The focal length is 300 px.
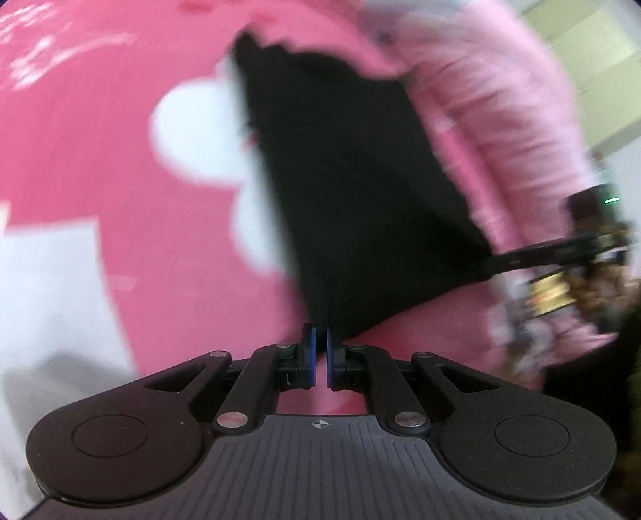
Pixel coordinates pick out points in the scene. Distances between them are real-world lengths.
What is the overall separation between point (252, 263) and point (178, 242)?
1.84 inches

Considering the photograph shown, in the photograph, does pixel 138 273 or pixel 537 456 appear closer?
pixel 537 456

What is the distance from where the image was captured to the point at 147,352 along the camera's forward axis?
0.419 ft

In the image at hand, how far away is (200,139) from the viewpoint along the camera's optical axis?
18.7cm

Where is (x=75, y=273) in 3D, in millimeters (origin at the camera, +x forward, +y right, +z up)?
(113, -120, -5)

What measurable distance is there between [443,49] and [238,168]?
0.458m

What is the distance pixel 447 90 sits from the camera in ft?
1.441

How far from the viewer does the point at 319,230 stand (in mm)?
190

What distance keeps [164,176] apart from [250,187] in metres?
0.059

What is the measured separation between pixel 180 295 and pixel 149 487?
0.402ft

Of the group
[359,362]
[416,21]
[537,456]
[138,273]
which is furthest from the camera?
[416,21]

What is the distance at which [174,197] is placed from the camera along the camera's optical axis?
162 millimetres

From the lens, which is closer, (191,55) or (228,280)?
(228,280)

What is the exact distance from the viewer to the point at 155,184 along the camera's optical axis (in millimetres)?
157

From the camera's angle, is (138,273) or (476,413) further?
(138,273)

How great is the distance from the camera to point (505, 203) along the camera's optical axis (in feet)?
1.550

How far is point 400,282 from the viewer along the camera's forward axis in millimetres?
223

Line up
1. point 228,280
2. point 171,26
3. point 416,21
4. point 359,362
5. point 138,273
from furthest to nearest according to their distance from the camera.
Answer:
point 416,21 > point 171,26 > point 228,280 > point 138,273 > point 359,362

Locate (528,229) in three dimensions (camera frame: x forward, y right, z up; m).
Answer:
(0.447, 0.378, 0.059)

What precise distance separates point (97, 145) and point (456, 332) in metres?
0.331

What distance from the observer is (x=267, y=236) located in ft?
0.627

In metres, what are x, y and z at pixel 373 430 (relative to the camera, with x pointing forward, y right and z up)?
(0.058, 0.012, -0.037)

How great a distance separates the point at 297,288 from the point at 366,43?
0.514 m
